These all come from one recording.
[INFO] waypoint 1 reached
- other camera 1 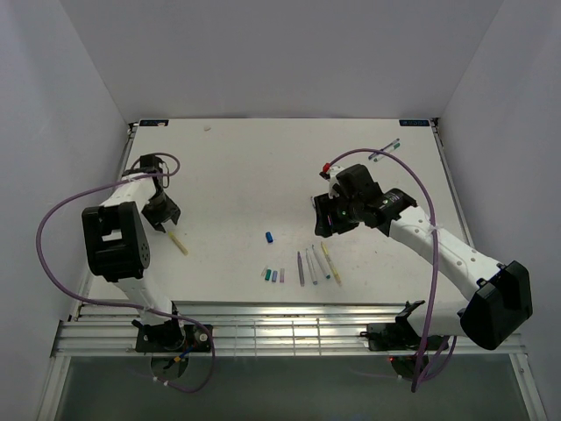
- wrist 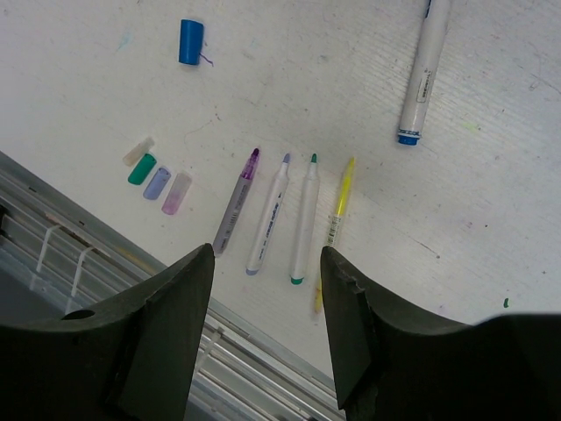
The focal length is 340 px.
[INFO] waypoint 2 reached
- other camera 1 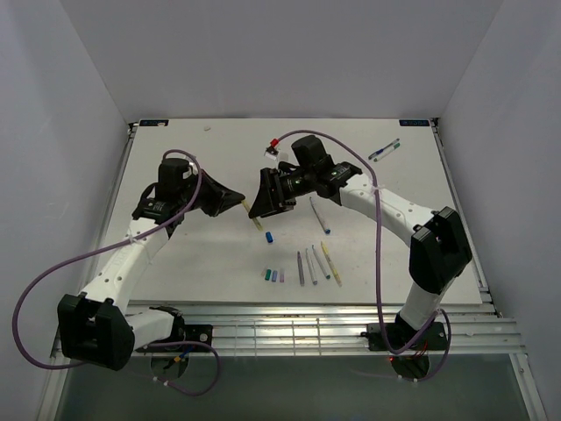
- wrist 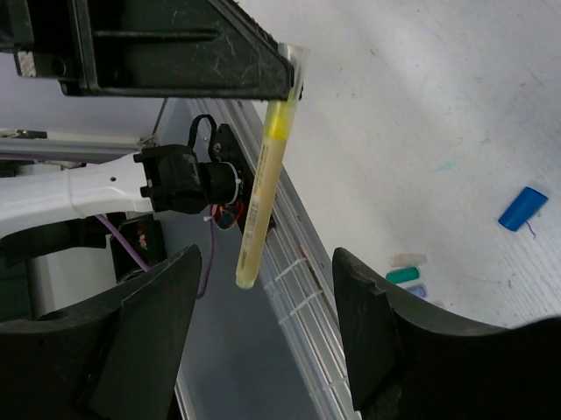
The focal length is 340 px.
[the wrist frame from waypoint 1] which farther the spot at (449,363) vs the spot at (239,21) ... The spot at (239,21).
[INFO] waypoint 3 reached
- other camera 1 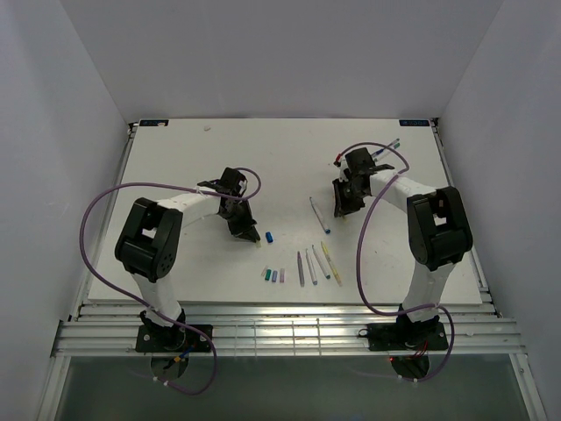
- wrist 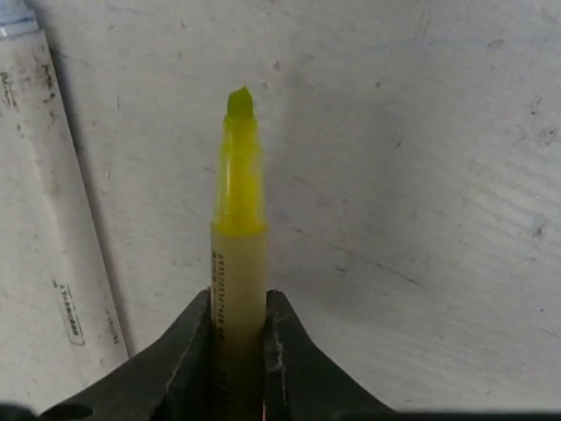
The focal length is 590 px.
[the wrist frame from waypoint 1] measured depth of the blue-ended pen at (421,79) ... 9 inches.
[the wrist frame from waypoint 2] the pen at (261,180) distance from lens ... 6 inches.
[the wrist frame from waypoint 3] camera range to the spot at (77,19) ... 5 inches.
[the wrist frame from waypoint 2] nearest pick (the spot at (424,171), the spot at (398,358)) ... The spot at (398,358).
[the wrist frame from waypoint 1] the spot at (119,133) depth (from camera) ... 12 inches.
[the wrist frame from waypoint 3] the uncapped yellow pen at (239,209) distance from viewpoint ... 4 inches.
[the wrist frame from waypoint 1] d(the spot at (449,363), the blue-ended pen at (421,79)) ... 9 inches.
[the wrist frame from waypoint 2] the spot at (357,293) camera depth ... 4 inches.
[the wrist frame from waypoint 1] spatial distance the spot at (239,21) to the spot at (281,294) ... 9 inches.
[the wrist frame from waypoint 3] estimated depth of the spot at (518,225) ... 5 inches.
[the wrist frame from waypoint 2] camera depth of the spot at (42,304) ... 77 inches.
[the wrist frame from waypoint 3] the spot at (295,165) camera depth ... 6 inches.
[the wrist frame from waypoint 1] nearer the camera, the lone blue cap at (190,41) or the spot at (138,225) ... The lone blue cap at (190,41).
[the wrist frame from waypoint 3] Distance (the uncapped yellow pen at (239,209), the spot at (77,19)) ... 3 inches.
